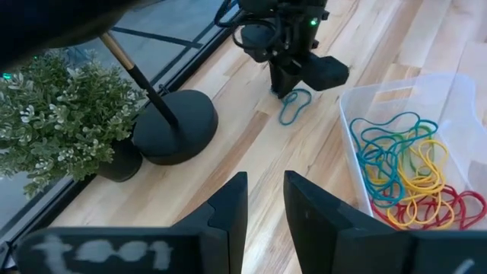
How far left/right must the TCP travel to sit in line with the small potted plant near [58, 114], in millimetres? Left: 203mm.
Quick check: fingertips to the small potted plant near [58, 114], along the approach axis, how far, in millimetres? 147mm.
